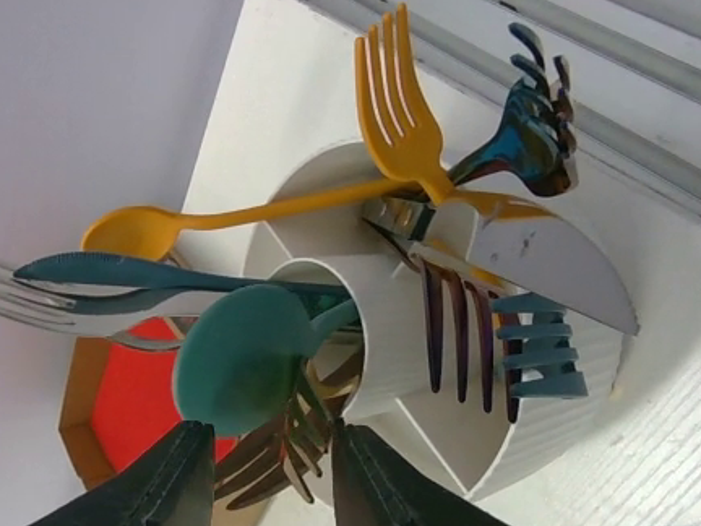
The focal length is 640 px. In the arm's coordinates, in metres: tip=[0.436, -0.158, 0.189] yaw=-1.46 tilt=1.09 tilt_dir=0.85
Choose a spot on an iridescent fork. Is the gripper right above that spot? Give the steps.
Iridescent fork: at (302, 422)
Spot straight below the gripper: (618, 352)
Offset right in the picture ≈ -0.019 m
Offset up in the picture ≈ -0.007 m
Picture right, in the arm's axes = (cos(yaw), sin(yaw)) = (cos(-1.46), sin(-1.46)) = (0.111, -0.994)
Picture up, in the arm's axes = (-sin(yaw), cos(yaw)) = (0.994, 0.111)
Move = offset right · picture right + offset up · picture up = -0.019 · (0.111, -0.994) + (-0.007) · (0.994, 0.111) = (-0.009, 0.018) m
Goal = tip + move = (0.436, -0.158) + (-0.009, 0.018) = (0.427, -0.140) m
Distance to move = √((-0.009)² + 0.018²) = 0.02012 m
Lined up (within 0.02 m)? 0.02012 ≥ 0.02, so no
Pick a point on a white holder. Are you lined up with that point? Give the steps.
White holder: at (537, 437)
Spot straight below the gripper: (618, 352)
Offset right in the picture ≈ 0.008 m (as if seen from straight overhead; perspective puts the point's pixel left of the landing spot)
Offset up in the picture ≈ -0.021 m
Picture right, in the arm's axes = (cos(yaw), sin(yaw)) = (cos(-1.46), sin(-1.46)) = (0.111, -0.994)
Picture up, in the arm's axes = (-sin(yaw), cos(yaw)) = (0.994, 0.111)
Move = offset right · picture right + offset up · picture up = 0.008 · (0.111, -0.994) + (-0.021) · (0.994, 0.111) = (-0.020, -0.010) m
Goal = tip + move = (0.436, -0.158) + (-0.020, -0.010) = (0.416, -0.168) m
Distance to move = √((-0.020)² + (-0.010)²) = 0.022 m
Lined up (within 0.02 m)? 0.022 ≥ 0.02, so no
